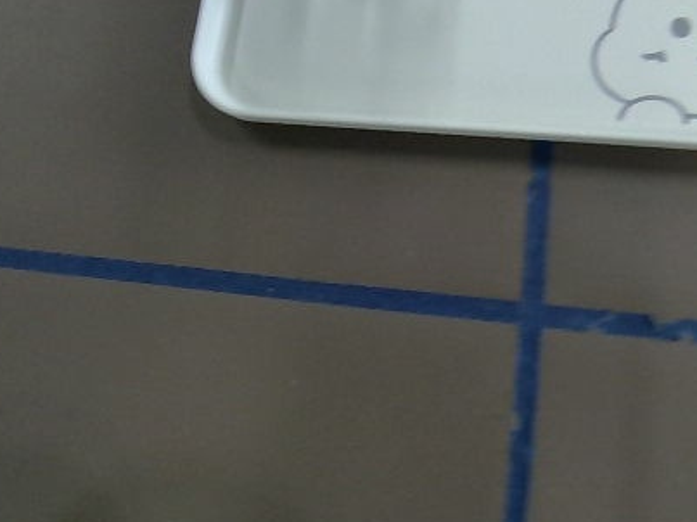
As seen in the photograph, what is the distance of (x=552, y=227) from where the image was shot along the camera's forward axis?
334 mm

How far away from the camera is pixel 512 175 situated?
0.34 meters

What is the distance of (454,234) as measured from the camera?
1.128 ft

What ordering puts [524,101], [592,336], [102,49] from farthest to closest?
[102,49]
[524,101]
[592,336]

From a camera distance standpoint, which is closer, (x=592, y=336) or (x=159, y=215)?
(x=592, y=336)

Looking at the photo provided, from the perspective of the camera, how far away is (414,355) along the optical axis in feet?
1.11

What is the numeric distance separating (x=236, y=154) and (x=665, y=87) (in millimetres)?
194

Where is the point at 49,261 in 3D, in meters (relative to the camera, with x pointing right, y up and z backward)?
(-0.141, 0.000, -0.387)

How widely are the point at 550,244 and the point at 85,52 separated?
24.9 centimetres

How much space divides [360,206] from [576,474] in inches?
5.68

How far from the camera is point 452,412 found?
330mm

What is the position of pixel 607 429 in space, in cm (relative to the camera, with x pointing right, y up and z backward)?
(10.3, -6.7, -31.4)

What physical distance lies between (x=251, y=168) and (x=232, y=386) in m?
0.10

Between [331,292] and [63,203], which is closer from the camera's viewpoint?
[331,292]

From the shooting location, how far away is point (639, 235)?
0.33 meters

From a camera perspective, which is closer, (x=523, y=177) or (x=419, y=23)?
(x=523, y=177)

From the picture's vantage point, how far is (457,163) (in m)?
0.35

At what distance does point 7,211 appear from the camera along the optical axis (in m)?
0.40

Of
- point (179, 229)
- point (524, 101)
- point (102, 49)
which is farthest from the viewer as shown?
point (102, 49)

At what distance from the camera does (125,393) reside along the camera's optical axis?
0.36 meters

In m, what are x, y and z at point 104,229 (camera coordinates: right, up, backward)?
(-0.115, 0.015, -0.384)

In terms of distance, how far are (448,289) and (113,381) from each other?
0.513 feet

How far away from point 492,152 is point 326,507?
0.546 feet
